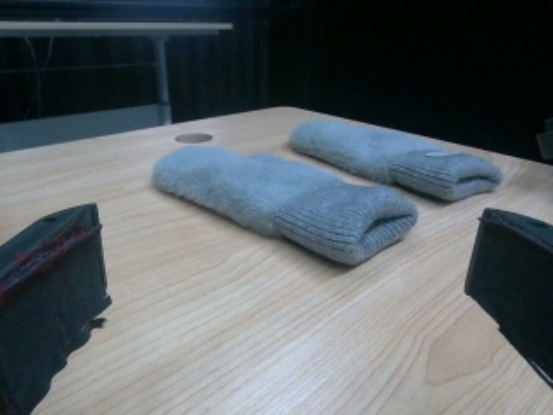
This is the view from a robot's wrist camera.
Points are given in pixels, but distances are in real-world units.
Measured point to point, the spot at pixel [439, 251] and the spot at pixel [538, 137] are 17.7 centimeters apart.
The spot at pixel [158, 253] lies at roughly 24.2 centimeters from the camera.
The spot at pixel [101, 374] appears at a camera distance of 15.4 centimeters.
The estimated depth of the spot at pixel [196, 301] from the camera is 20.0 centimeters.
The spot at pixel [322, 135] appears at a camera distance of 41.3 centimeters.
